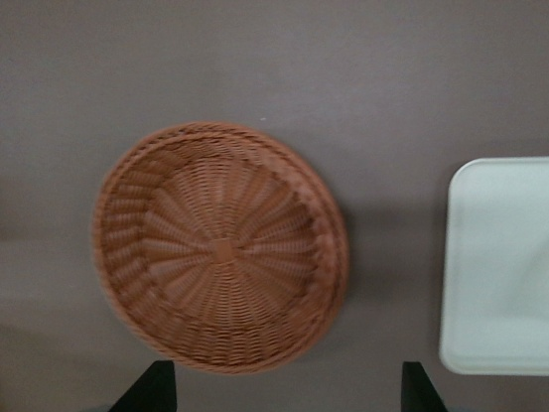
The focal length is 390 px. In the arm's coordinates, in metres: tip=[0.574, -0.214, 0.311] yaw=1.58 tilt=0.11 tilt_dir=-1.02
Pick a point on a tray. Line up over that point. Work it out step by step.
Tray: at (497, 298)
Where the gripper would land: (330, 239)
Error right in the image ≈ 0.199 m
Error up in the image ≈ -0.084 m
Image right, in the arm's axes = (cos(yaw), sin(yaw)) = (cos(1.58), sin(1.58)) = (-0.009, 1.000)
Image up, in the arm's axes = (-sin(yaw), cos(yaw)) = (-1.000, -0.009)
Move = error right × image right + error up × image up = 0.199 × (-0.009, 1.000) + (-0.084) × (-1.000, -0.009) = (0.082, 0.200) m
New position = tip + move = (0.574, -0.214) + (0.082, 0.200) = (0.656, -0.014) m
Length of the move = √(0.082² + 0.200²) = 0.216 m
Lined up already (within 0.02 m)? 0.216 ≥ 0.02, so no
